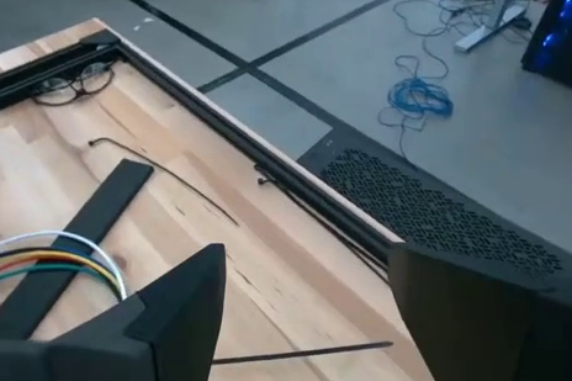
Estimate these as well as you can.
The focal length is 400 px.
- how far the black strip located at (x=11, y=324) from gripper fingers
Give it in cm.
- 44.2 centimetres.
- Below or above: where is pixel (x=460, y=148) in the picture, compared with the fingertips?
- Above.
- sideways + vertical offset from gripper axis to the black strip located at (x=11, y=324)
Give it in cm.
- Left 28.6 centimetres, down 22.8 centimetres.
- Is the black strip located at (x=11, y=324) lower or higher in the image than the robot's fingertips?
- Lower.
